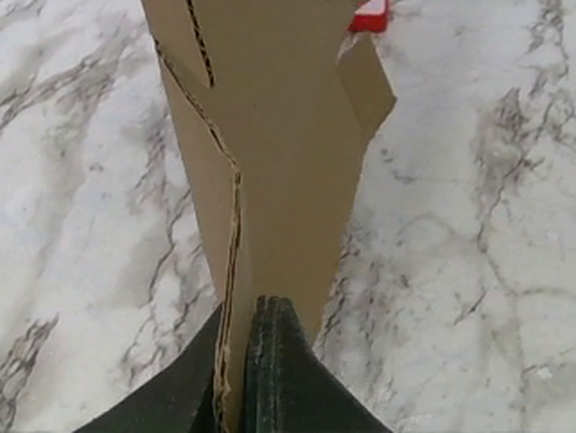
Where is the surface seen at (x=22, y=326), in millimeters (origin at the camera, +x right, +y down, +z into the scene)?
(-130, 53, 342)

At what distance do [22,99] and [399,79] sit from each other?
0.796 feet

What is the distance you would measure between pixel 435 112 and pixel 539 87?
7.2 centimetres

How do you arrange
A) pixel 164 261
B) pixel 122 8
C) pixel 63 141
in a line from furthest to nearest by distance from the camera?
pixel 122 8, pixel 63 141, pixel 164 261

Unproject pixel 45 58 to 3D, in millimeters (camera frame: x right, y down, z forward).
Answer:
(-165, -108, 480)

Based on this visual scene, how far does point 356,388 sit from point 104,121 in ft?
0.763

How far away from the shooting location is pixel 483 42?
0.479m

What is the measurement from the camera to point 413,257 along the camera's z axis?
1.189 feet

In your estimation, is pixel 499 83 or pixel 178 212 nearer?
pixel 178 212

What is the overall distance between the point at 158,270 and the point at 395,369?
5.10 inches

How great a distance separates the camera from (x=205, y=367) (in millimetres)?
102

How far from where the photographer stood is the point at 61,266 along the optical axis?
1.195 feet

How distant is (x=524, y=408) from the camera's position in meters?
0.307

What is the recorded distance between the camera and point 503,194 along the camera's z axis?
15.31 inches

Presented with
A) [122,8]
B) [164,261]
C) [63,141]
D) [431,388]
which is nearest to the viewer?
[431,388]

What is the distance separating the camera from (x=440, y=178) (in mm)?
397

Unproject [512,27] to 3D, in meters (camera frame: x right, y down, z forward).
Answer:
(0.156, -0.131, 0.489)

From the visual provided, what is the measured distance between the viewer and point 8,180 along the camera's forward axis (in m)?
0.407

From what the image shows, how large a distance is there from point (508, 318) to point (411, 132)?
0.136 m

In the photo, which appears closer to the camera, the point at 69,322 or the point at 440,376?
the point at 440,376

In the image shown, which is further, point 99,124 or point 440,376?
point 99,124

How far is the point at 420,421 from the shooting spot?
30.5 centimetres

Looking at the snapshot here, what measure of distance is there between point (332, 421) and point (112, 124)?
1.242 feet
